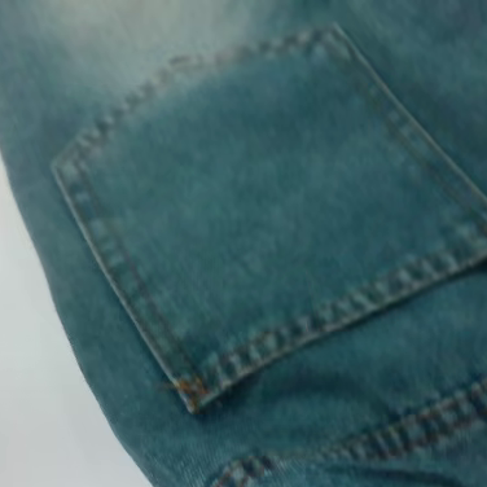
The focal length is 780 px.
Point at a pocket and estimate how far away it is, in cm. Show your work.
Location: (262, 200)
Endpoints: (108, 278), (409, 116)
Size in the image = sqrt((409 - 108)^2 + (278 - 116)^2) = 342 px
Actual size: about 12.3 cm
Depth = focal length * actual size / size in the image = 780 * 12.3 / 342 = 28.1 cm
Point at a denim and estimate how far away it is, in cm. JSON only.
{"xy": [333, 229], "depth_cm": 27.2}
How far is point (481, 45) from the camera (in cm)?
28.8
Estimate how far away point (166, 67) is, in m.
0.320
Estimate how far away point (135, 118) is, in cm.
30.9
